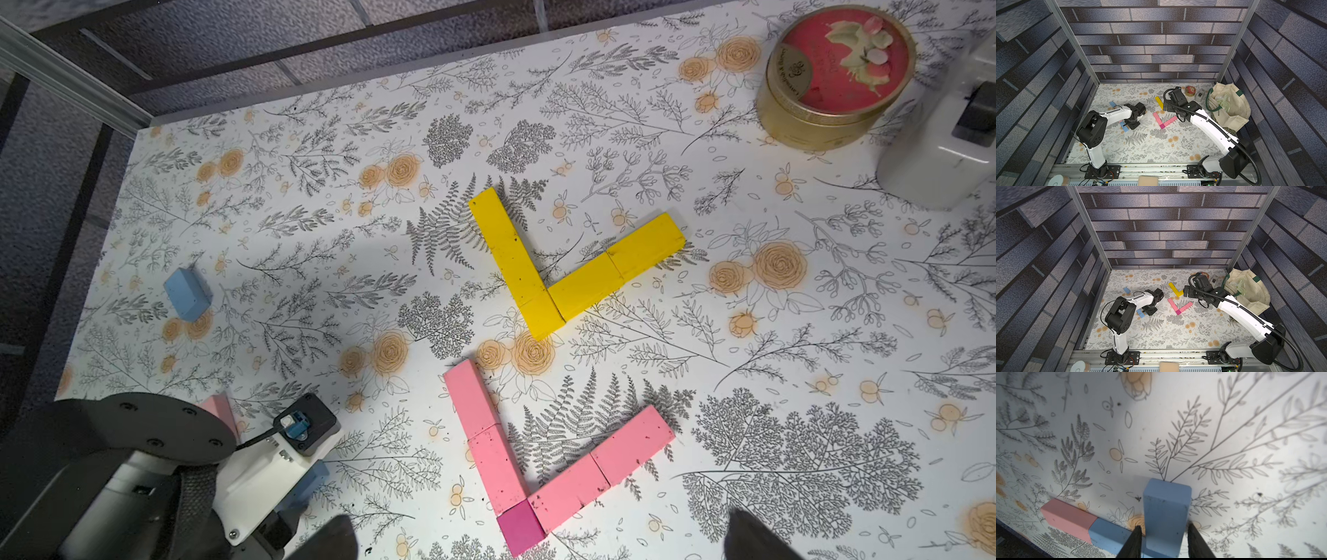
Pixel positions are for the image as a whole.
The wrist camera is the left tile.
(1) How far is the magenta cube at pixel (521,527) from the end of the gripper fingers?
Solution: approx. 22.3 cm
